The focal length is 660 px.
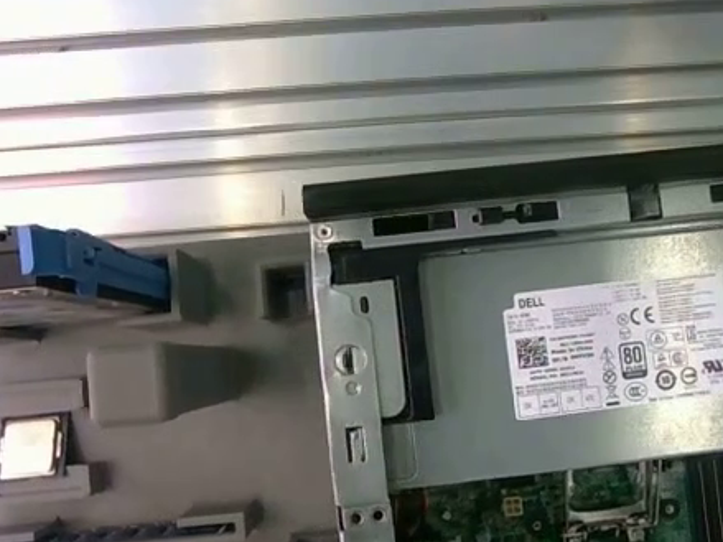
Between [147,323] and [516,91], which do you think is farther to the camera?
[516,91]

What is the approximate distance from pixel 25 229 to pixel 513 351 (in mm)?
165

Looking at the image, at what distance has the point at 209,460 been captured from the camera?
36.5cm

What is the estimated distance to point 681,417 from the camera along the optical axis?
0.692 feet

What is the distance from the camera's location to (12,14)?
411 millimetres

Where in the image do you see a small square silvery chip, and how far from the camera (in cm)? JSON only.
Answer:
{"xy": [30, 448], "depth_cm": 36.1}

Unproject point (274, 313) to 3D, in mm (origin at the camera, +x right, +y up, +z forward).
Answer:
(-46, -23, 350)

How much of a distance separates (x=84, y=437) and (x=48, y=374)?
4.1cm

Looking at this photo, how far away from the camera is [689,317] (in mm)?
215

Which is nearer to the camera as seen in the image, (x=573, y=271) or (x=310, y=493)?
(x=573, y=271)

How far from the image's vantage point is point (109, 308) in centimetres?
30.7

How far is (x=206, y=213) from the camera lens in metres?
0.39

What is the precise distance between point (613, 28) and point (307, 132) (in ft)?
0.64

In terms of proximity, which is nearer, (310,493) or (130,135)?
(310,493)

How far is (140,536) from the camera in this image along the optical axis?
0.34m

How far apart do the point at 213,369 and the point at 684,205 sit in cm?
21.9

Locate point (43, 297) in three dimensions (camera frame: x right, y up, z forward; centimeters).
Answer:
(-11.6, -1.0, 24.5)

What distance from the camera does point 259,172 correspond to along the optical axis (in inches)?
15.45
